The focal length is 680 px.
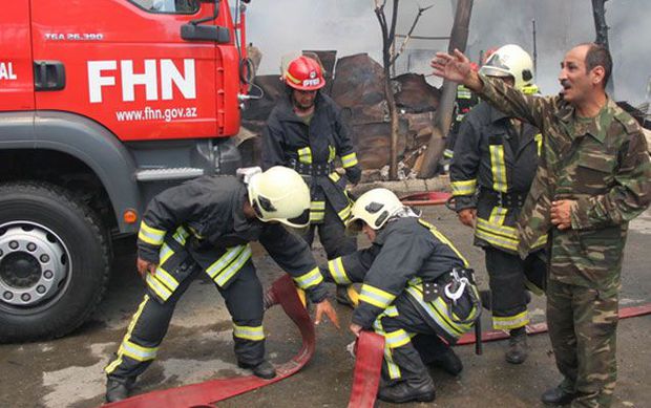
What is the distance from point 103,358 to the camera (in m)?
3.95

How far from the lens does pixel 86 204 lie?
422cm

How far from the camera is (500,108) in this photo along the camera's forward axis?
3.21 meters

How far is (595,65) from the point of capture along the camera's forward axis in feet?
9.39

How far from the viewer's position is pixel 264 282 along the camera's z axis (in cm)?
516

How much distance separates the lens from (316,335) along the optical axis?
14.0ft

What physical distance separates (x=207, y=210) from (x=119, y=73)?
121cm

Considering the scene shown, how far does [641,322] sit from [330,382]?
7.03 ft

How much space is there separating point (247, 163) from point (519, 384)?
3809 mm

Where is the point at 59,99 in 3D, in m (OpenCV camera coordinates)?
(-1.55, -0.61, 3.94)

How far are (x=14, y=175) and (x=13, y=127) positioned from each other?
0.51 meters

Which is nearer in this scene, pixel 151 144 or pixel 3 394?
pixel 3 394

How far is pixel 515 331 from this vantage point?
387 centimetres

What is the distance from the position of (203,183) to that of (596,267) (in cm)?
192

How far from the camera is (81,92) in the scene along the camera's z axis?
13.0 feet

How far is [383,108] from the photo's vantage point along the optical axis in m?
8.31

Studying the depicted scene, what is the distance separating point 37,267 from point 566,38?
409 inches

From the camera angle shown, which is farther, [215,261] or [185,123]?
[185,123]

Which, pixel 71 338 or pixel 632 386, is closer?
pixel 632 386

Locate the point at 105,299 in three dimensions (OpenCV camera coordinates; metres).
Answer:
(-1.57, 0.68, 4.85)

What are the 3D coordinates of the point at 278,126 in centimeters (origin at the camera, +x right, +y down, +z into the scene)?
(-31, -52, 455)
